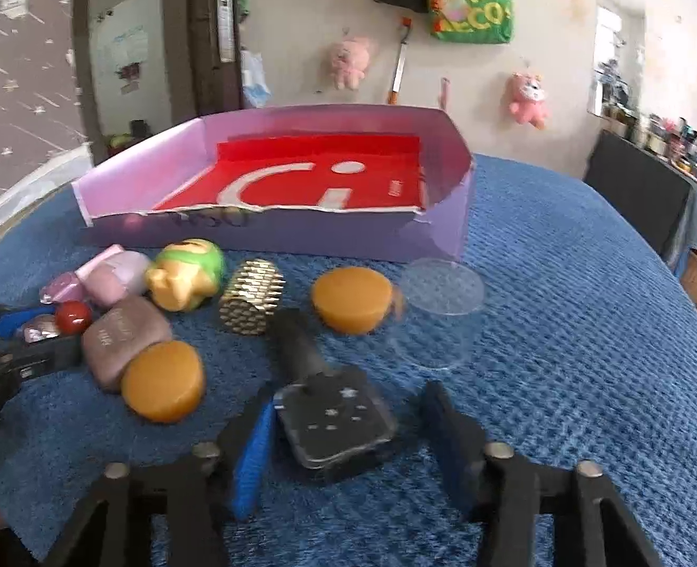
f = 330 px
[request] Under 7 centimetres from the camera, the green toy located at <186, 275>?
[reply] Nope
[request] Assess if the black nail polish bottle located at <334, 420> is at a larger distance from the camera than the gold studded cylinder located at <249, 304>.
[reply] Nope
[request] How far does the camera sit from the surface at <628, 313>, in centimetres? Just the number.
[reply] 15
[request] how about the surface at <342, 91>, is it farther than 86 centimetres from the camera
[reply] Yep
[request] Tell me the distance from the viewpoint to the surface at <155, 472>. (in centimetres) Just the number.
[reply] 6
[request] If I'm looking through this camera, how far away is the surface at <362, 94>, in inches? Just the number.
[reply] 48
